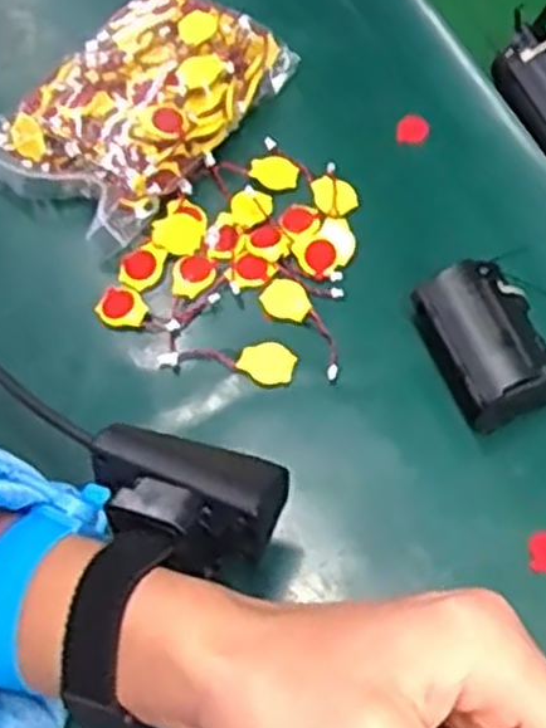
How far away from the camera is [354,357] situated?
1.411ft

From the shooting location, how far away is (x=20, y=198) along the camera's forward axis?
473 millimetres

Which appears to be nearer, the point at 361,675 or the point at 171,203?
the point at 361,675

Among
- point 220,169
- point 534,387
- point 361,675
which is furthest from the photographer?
point 220,169

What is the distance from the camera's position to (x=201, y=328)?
447 mm

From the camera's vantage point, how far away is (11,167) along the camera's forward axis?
18.42 inches

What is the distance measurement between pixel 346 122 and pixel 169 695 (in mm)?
306

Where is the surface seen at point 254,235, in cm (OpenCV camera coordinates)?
(-0.9, -6.2, 45.8)

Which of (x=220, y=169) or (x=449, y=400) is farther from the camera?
(x=220, y=169)

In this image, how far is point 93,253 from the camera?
0.454 m

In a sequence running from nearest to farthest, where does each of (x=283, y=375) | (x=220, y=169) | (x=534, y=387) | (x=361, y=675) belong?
(x=361, y=675), (x=534, y=387), (x=283, y=375), (x=220, y=169)

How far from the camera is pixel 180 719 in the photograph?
0.305 metres

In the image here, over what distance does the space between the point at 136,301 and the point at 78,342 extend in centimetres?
3.2

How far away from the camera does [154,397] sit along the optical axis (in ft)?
1.407

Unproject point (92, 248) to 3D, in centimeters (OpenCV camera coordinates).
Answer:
(-8.5, -5.5, 45.4)

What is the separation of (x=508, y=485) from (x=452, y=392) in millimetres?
48

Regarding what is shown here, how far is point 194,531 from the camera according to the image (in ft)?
1.085

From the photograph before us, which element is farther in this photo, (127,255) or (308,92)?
(308,92)

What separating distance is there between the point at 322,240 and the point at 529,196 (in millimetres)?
105

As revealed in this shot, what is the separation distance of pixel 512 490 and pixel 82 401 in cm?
19.0

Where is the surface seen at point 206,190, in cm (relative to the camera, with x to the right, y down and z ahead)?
(-3.3, -8.8, 48.2)

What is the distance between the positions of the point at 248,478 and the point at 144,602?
0.192 feet

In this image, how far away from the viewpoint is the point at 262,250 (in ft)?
1.493
